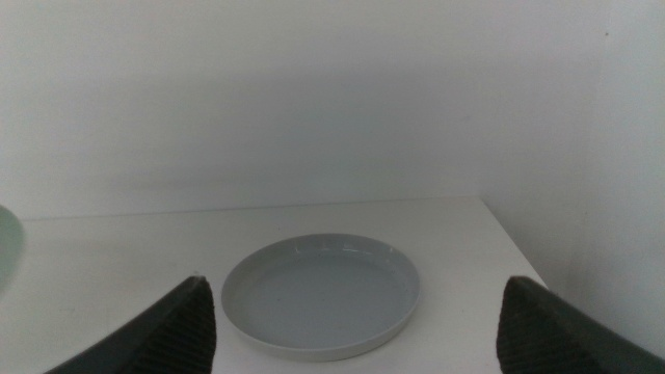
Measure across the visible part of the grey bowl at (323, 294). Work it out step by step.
Actual size ≈ 18.0 cm
Edges: (221, 297), (419, 297)
Size in pixels = 419 - 221 = 198 px
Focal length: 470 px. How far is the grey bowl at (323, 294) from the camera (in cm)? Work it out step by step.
Depth = focal length * actual size / size in pixels = 470 * 18.0 / 198 = 42.7 cm
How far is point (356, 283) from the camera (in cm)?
47.0
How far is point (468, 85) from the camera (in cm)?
61.1
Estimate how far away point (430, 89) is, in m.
0.61
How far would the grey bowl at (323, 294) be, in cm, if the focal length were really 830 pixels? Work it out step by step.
Depth = focal length * actual size / size in pixels = 830 * 18.0 / 198 = 75.5 cm
